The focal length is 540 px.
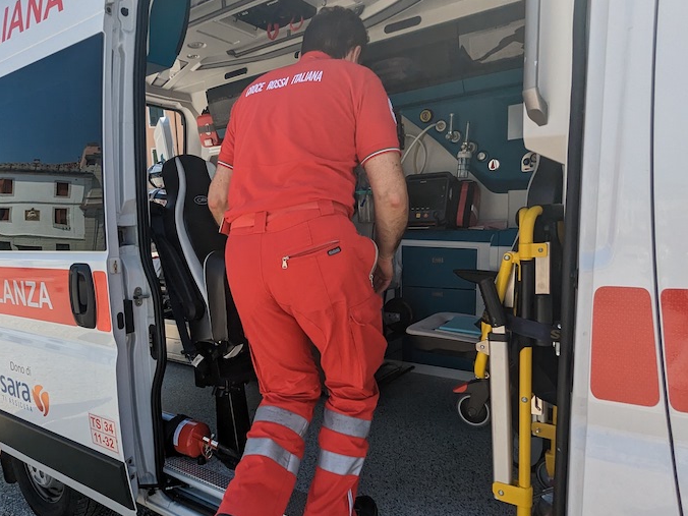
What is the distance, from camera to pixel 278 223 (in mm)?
1661

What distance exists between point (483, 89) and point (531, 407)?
2.76m

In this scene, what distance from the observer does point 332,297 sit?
1.59m

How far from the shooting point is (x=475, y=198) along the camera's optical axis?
4.11 metres

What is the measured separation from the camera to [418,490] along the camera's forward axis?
2.21m

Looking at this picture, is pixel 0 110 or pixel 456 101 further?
pixel 456 101

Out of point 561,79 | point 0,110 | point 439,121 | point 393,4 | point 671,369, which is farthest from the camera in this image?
point 439,121

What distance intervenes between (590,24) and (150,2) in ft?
4.81

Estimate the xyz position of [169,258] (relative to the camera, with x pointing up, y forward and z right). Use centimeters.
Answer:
(0, 235, -78)

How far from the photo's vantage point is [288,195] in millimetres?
1672

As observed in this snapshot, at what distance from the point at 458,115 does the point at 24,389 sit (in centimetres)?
328

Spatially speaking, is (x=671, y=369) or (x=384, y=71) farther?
(x=384, y=71)

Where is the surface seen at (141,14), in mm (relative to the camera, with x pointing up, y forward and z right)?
(838, 1865, -702)

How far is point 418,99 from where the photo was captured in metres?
4.08

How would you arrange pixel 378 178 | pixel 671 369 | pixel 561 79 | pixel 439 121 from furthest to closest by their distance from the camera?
1. pixel 439 121
2. pixel 378 178
3. pixel 561 79
4. pixel 671 369

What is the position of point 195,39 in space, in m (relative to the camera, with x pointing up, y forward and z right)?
(1.45, 3.64, -1.00)

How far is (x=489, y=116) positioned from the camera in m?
3.96

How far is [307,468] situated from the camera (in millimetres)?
2307

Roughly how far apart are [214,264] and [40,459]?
1.14m

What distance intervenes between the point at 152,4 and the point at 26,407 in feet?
5.71

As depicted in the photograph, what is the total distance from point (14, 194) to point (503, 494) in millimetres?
2061

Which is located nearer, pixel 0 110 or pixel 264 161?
pixel 264 161

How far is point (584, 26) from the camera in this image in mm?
1077
